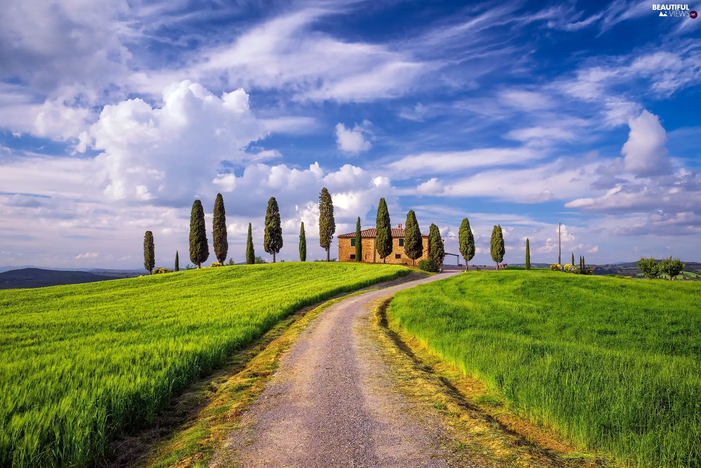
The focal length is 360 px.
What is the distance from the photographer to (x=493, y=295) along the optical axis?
87.6 ft

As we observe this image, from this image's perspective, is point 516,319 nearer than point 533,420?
No

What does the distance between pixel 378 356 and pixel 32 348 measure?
1312 cm

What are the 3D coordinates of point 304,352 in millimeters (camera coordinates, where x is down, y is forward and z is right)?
(4175, 12594, -1617)

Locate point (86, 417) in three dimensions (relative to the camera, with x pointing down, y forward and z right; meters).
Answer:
(3.25, 6.32, -4.67)

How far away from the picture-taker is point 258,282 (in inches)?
1764

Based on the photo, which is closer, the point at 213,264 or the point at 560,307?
the point at 560,307

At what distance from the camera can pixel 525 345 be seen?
11.3 meters

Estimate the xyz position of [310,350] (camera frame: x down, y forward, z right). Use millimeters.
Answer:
(4179, 12805, -1435)

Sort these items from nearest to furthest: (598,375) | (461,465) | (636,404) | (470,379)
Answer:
(461,465), (636,404), (598,375), (470,379)

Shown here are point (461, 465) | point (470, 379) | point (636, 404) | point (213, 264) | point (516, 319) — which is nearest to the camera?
point (461, 465)

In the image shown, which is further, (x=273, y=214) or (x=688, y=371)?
(x=273, y=214)

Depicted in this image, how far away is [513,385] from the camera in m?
8.09

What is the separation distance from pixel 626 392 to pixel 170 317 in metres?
20.0

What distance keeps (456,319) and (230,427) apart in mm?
12451

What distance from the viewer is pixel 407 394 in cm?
859

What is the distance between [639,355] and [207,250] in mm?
69137

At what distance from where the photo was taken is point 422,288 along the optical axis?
3114 centimetres

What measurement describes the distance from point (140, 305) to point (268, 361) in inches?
791

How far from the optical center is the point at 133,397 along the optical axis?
24.8ft

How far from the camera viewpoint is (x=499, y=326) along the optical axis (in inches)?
656

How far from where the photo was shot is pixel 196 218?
6925cm

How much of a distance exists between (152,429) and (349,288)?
88.9 feet
